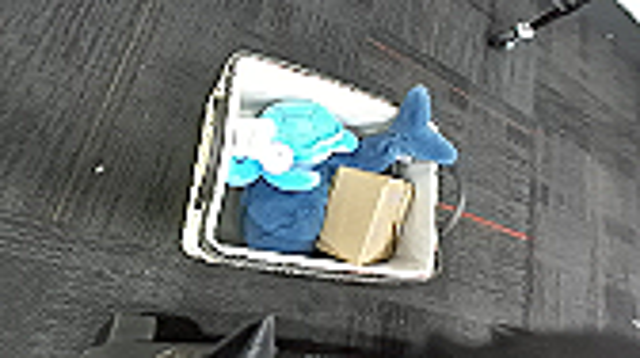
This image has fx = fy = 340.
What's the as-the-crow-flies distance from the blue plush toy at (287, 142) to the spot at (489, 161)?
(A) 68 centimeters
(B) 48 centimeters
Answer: A
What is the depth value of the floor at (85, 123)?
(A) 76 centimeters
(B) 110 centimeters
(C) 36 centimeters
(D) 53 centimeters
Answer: D
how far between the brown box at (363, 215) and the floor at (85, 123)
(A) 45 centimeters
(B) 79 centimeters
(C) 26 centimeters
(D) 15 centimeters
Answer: A
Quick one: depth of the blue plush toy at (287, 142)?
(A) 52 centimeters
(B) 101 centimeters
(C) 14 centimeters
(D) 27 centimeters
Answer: A
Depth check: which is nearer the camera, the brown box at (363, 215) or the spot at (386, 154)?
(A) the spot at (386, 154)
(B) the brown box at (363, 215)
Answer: B
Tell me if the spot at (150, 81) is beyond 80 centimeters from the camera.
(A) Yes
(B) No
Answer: B
